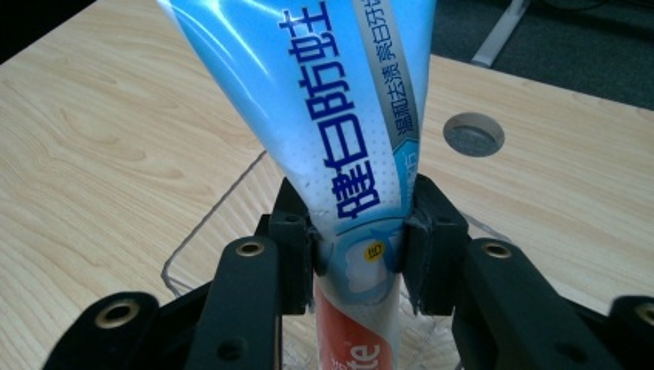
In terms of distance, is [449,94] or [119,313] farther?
[449,94]

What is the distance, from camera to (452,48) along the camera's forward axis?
126.8cm

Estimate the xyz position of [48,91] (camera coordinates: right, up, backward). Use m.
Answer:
(-0.317, 0.108, -0.380)

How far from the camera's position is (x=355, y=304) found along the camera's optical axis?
3.52 inches

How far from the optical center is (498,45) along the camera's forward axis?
3.957 feet

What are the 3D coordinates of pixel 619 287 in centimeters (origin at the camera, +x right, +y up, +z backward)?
(18.6, -6.4, -21.1)

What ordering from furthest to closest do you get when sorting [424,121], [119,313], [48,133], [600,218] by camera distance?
[48,133] → [424,121] → [600,218] → [119,313]

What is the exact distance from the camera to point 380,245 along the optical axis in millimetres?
85

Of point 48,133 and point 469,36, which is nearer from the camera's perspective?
point 48,133

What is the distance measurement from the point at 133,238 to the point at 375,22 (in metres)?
0.27

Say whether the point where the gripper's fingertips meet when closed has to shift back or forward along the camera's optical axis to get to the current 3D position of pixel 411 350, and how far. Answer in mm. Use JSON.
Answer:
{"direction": "forward", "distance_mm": 91}

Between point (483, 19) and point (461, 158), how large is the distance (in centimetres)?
135.2

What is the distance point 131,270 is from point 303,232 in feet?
0.75

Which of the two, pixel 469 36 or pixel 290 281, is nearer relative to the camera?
pixel 290 281

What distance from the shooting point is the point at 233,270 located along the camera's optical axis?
6.7 centimetres

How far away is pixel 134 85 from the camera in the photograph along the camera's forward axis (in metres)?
0.37

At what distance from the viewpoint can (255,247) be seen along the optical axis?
0.08 m

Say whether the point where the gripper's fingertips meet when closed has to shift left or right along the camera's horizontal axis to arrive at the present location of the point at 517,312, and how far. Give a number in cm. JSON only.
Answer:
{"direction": "right", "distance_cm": 2.3}

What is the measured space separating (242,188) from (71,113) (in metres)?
0.23

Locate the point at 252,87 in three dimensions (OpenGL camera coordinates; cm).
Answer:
(-1.5, 2.1, -7.0)

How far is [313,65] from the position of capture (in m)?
0.07

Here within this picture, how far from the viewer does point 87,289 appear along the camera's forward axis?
24.7 cm

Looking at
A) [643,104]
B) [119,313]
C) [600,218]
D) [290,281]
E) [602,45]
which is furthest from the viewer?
[602,45]

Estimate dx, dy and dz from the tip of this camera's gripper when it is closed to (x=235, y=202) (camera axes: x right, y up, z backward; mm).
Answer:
(-83, -6, -163)

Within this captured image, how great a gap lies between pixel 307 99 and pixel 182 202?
0.789ft

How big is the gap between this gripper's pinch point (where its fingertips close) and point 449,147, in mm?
199

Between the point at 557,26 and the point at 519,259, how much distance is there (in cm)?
160.3
